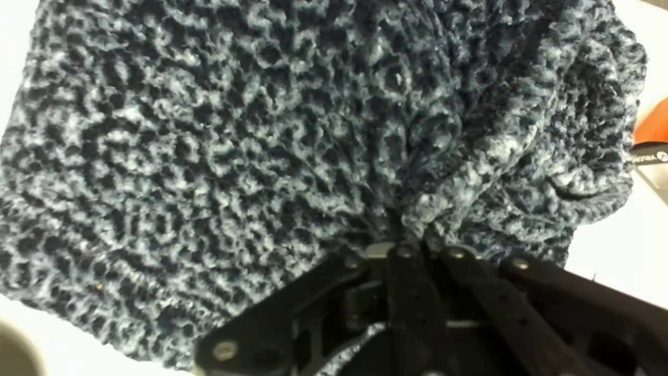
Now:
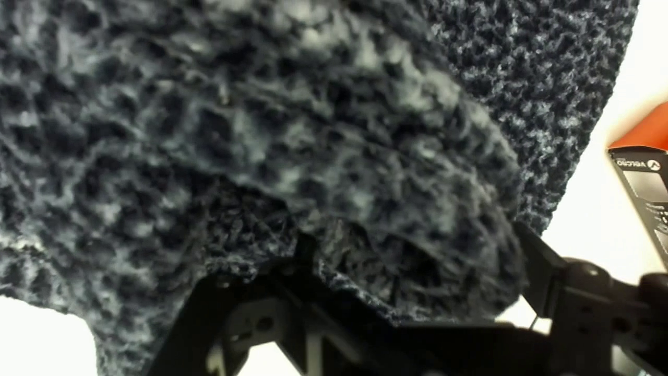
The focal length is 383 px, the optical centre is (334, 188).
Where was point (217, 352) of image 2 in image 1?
on the gripper
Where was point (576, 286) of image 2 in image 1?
on the gripper
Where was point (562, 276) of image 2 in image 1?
on the gripper
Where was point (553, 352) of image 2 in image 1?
on the gripper
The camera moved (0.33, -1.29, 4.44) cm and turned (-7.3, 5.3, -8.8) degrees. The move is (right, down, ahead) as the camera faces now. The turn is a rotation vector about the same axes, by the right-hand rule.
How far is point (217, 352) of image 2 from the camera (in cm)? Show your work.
In image 1: it moves with the camera, so can't triangulate
Estimated depth ≈ 8.6 cm
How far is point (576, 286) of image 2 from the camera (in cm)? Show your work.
In image 1: it moves with the camera, so can't triangulate
Estimated depth ≈ 10.7 cm
